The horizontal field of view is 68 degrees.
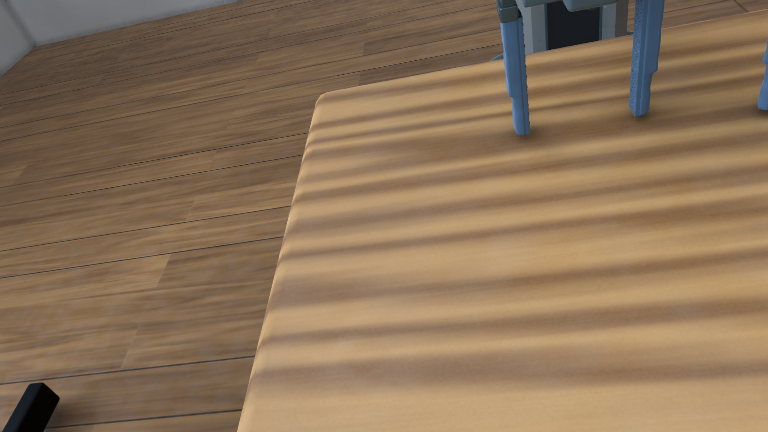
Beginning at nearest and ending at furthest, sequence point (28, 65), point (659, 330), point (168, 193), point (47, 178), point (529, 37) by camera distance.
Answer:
point (659, 330)
point (529, 37)
point (168, 193)
point (47, 178)
point (28, 65)

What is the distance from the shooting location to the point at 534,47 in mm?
1350

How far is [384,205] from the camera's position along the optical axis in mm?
444

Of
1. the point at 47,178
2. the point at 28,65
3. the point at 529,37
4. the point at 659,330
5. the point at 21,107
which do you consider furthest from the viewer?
the point at 28,65

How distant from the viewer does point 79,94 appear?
2698 millimetres

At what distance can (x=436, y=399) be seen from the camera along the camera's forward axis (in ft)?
1.015

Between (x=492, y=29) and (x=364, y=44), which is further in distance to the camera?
(x=364, y=44)

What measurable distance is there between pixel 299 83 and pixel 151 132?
24.03 inches

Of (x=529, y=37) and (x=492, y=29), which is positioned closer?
(x=529, y=37)

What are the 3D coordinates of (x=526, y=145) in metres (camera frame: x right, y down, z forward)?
(0.116, -0.057, 0.461)

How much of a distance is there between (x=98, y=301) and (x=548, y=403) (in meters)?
1.509

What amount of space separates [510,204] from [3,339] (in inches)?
62.29

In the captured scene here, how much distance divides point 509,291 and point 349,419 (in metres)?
0.124

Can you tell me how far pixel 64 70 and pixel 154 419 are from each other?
2.482m

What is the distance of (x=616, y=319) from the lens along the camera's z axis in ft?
1.055

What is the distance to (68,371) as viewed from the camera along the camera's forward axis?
4.463ft

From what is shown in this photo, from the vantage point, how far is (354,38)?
2.468 metres

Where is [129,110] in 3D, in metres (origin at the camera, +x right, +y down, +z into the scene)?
(-1.091, -0.452, 2.428)

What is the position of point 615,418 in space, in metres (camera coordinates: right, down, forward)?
(0.114, 0.100, 0.280)

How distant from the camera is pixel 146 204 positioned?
183.9 centimetres

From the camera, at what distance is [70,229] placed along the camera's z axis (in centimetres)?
182.9

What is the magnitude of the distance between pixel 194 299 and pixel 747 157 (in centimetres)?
131.4

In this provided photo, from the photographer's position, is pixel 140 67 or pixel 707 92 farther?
pixel 140 67
